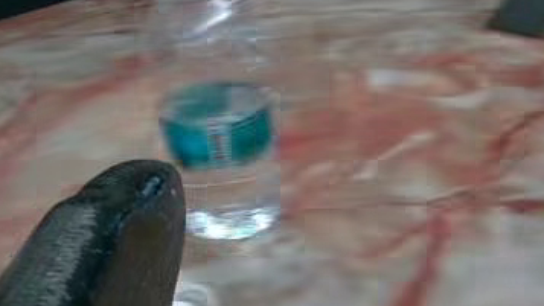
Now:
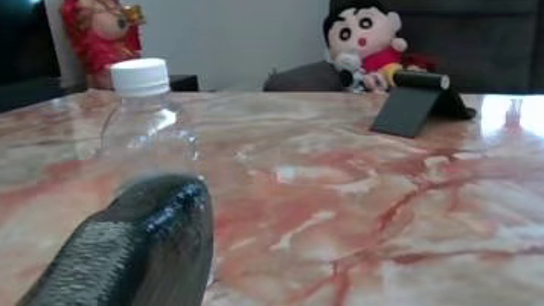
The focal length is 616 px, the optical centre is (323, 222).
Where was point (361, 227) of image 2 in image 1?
[467, 157]
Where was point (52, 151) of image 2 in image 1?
[125, 42]
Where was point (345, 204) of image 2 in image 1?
[448, 124]
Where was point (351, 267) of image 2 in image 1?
[450, 211]
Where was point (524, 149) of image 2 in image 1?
out of view
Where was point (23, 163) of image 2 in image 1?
[95, 55]
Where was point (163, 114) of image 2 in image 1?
[216, 5]
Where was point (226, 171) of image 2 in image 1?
[308, 73]
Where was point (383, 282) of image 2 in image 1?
[489, 236]
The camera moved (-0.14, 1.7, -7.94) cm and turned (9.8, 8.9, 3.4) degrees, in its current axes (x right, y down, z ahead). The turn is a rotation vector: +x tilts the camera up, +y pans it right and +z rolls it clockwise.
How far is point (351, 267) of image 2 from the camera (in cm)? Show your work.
Match in image 1: (450, 211)
Lens distortion: small
Corrected for the turn = (450, 211) rotated by (-9.8, -8.9, -3.4) degrees = (355, 312)
Shift in y = 312 - 267 = 45 px
Pixels from centre = 312 - 222 = 90 px
Depth = (focal length * move down - pixels from centre * move ahead) / shift = (616 * 1.7 - 90 * (-7.94)) / 45 = (1047.2 - (-714.6)) / 45 = 1761.8 / 45 = 39.2 cm
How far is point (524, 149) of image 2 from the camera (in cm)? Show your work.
Match in image 1: out of view, so can't triangulate
Estimated depth ~ 59.7 cm
